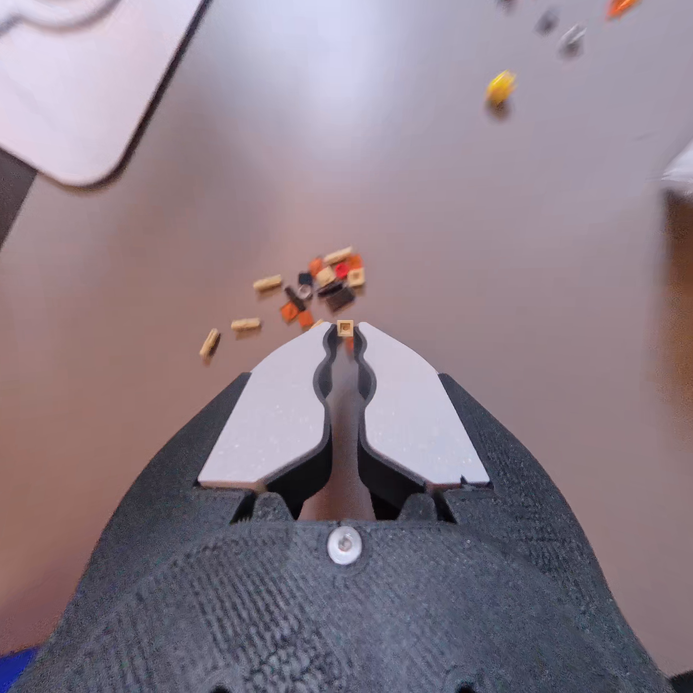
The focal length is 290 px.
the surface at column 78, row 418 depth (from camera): 18.1 centimeters
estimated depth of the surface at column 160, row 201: 17.4 centimeters
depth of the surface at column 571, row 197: 16.0 centimeters
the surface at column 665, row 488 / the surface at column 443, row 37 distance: 27.9 centimeters
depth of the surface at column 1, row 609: 18.5 centimeters
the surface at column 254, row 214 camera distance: 17.1 centimeters
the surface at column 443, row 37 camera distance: 16.1 centimeters
